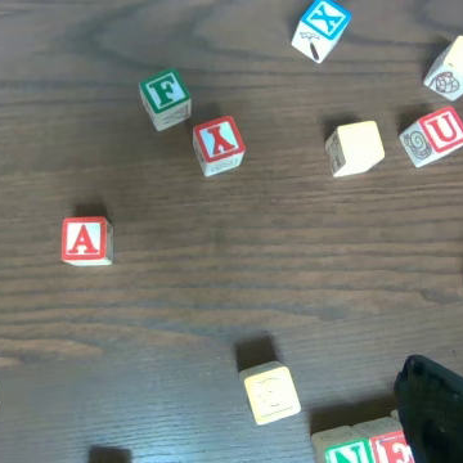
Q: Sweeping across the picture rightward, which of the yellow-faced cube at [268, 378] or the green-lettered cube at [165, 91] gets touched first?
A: the green-lettered cube
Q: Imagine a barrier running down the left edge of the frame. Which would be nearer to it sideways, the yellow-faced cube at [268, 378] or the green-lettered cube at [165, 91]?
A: the green-lettered cube
